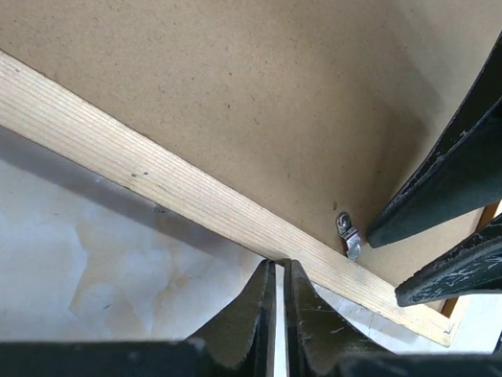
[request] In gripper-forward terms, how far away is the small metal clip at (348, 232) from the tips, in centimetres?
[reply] 2.5
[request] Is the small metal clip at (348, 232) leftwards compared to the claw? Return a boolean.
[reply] false
